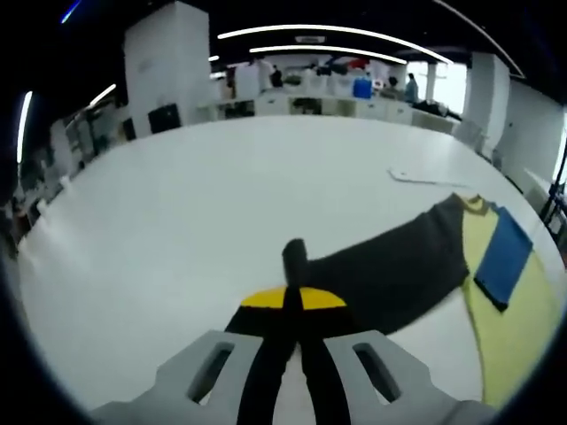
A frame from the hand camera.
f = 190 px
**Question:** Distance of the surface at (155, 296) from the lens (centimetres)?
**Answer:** 16.1 centimetres

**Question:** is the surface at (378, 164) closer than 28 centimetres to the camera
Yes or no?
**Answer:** no

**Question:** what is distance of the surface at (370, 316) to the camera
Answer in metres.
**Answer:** 0.147 metres

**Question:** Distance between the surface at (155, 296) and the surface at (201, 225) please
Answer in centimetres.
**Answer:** 12.6 centimetres

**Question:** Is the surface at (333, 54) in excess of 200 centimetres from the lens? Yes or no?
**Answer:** yes

